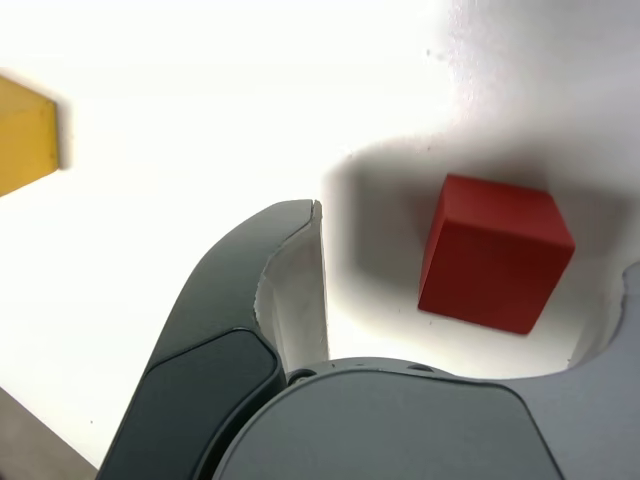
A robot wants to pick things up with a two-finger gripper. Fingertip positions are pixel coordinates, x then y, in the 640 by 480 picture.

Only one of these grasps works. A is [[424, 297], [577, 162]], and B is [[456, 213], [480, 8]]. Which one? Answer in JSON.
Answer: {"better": "A", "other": "finger_hits_object"}

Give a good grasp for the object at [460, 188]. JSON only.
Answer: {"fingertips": [[400, 236], [577, 238]]}

